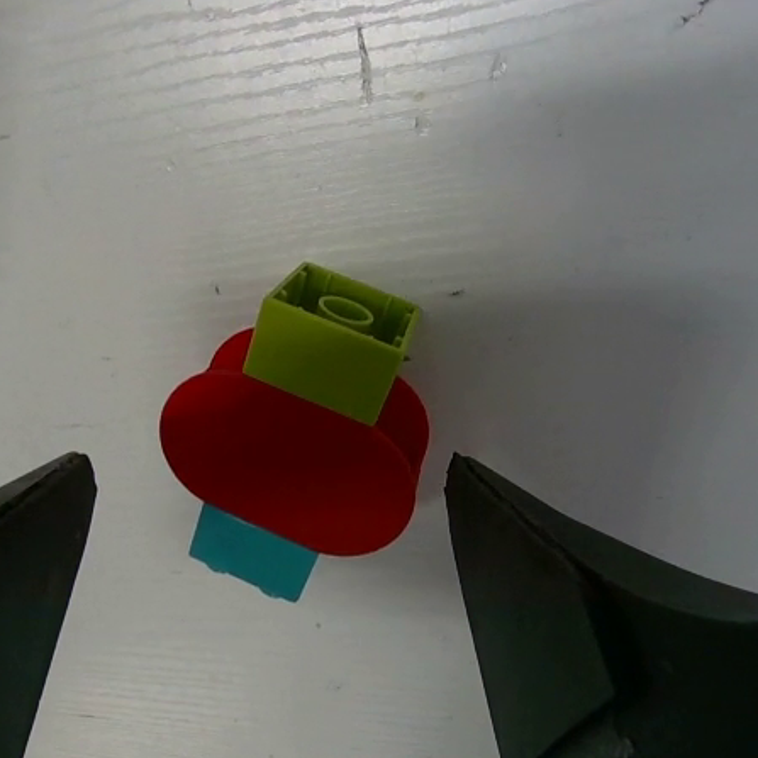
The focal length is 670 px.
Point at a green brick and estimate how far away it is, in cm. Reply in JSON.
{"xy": [333, 336], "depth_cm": 13.8}
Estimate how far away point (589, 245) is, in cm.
14.7
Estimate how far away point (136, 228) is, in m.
0.175
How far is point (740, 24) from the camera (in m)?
0.123
